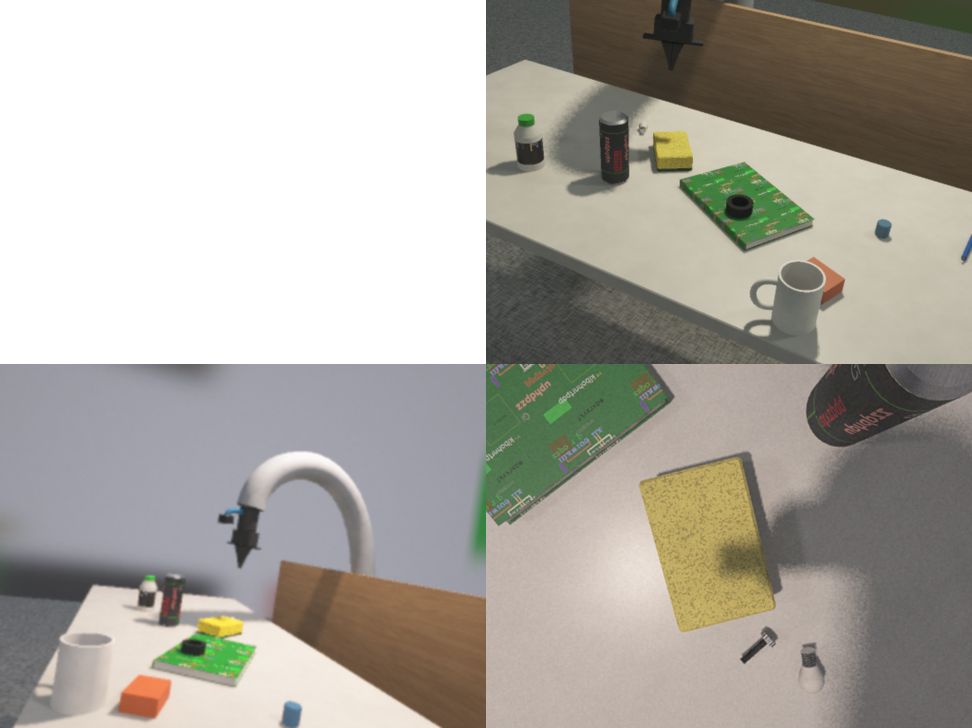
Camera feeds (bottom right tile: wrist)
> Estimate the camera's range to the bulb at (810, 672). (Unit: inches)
Roughly 11.1 in from the viewpoint.
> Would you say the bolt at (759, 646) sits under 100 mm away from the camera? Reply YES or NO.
NO
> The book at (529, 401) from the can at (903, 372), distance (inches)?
My estimate is 9.3 in.
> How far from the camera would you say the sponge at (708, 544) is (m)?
0.251 m, roughly.
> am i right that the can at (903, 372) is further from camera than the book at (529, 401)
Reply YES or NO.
NO
